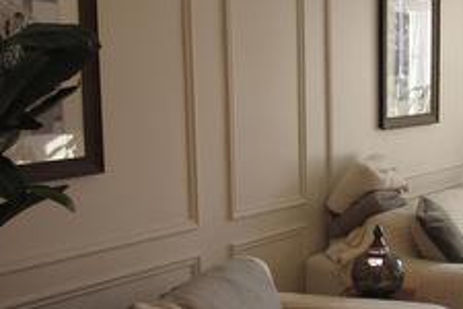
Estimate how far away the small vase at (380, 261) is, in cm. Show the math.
Edge pixels: (379, 225), (379, 298)
Real span: about 31.1 cm
Span in pixels = 298 - 225 = 73 px
Focal length: about 800 px
Distance = focal length * real span / span in pixels = 800 * 31.1 / 73 = 340.8 cm
